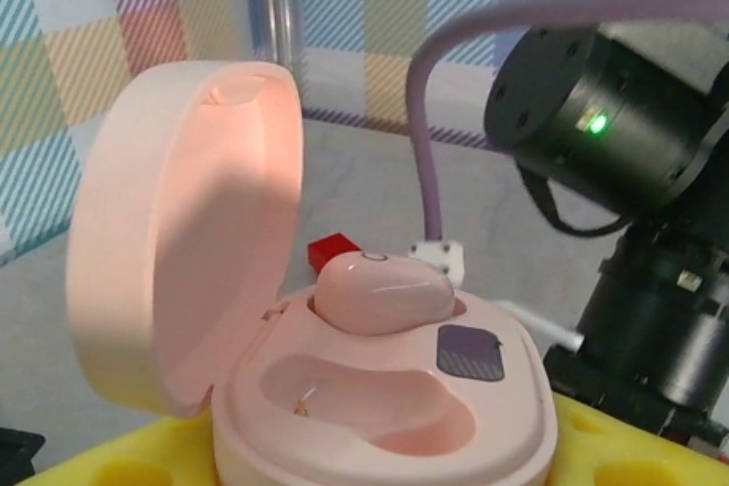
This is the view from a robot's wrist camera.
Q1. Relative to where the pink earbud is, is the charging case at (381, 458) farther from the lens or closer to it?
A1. closer

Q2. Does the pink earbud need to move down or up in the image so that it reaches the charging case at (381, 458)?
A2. down

